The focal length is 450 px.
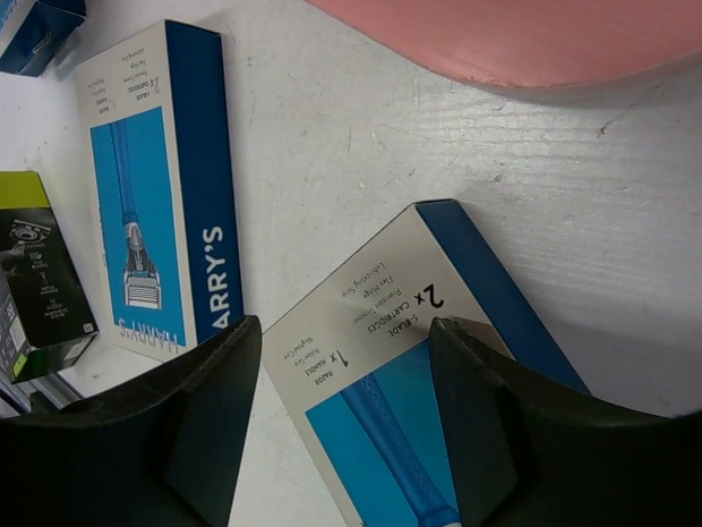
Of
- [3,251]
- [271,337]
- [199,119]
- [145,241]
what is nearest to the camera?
[271,337]

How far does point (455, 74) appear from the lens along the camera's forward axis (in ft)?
0.458

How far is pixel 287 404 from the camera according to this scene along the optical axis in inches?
8.02

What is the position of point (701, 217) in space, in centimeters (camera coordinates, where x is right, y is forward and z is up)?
(10.2, 13.0, 1.4)

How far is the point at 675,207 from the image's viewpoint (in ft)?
0.437

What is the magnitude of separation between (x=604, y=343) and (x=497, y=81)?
9.4 centimetres

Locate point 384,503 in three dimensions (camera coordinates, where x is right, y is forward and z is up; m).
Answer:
(0.013, 0.179, -0.097)

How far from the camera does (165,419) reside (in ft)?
0.244

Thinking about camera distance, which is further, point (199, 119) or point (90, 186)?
point (90, 186)

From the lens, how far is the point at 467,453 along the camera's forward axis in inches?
4.04

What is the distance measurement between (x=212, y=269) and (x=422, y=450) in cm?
15.0

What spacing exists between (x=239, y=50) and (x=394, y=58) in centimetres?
9.9

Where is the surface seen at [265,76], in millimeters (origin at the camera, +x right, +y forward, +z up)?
(-44, 228, 96)

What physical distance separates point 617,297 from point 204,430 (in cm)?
13.2

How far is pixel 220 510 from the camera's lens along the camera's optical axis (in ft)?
0.345

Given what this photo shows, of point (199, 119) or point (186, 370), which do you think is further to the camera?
point (199, 119)

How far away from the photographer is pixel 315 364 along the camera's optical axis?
0.620 ft

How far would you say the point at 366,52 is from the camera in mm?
189

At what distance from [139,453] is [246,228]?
0.199 metres

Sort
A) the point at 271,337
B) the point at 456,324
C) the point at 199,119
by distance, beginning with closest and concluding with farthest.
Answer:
the point at 456,324 → the point at 271,337 → the point at 199,119

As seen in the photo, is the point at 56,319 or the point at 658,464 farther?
the point at 56,319

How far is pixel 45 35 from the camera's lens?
0.339 metres

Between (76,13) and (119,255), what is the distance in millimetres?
192
